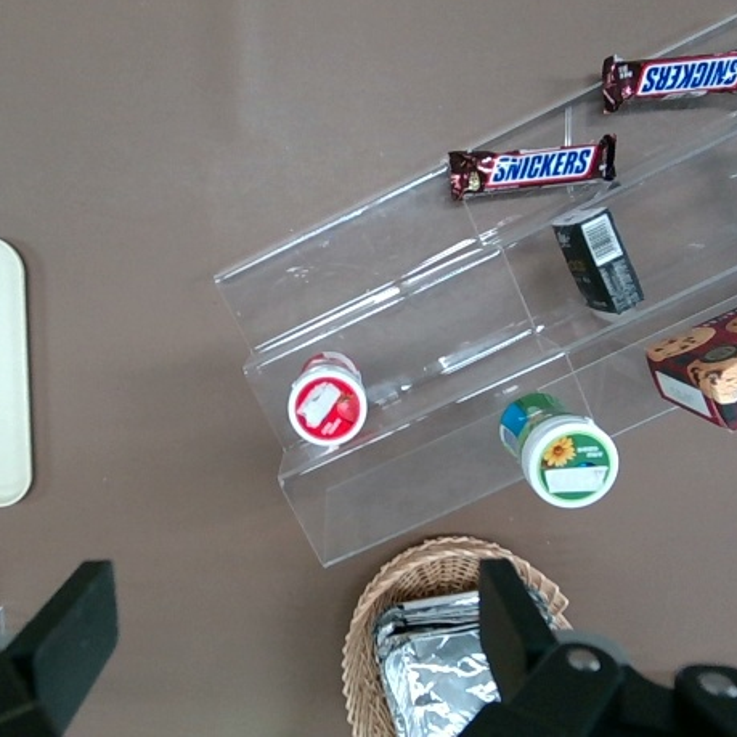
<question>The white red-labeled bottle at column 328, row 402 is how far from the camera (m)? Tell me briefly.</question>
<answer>That's 0.403 metres.</answer>
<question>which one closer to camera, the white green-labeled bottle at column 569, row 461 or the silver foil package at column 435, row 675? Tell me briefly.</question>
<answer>That's the white green-labeled bottle.</answer>
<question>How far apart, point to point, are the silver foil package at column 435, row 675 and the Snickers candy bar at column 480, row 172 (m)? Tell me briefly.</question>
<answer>Roughly 0.403 metres in a straight line.</answer>
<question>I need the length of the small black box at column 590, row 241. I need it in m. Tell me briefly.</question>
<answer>0.078 metres, roughly.</answer>
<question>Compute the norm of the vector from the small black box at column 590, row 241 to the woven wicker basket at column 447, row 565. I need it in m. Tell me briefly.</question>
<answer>Estimated: 0.324 metres.</answer>
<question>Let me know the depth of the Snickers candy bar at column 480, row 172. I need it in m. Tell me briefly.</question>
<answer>That's 0.499 metres.</answer>
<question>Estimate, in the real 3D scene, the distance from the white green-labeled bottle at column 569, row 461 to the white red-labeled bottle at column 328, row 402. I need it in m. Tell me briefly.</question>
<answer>It's about 0.146 metres.</answer>
